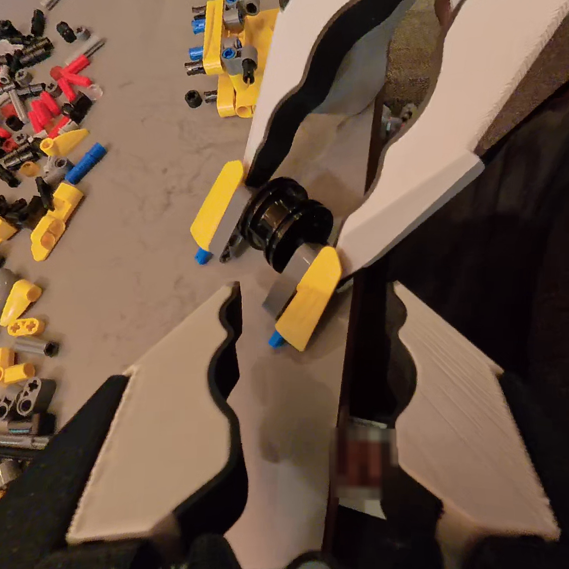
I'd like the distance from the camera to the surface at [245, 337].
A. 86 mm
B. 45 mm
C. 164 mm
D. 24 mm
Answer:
C
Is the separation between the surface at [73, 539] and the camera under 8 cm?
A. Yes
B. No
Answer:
A
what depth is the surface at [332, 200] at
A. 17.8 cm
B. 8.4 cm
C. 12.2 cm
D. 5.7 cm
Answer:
A
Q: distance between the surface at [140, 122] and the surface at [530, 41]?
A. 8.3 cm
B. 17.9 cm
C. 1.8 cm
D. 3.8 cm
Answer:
B
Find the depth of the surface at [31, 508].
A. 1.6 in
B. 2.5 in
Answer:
B
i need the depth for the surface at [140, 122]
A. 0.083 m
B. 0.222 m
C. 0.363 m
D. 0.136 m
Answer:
B
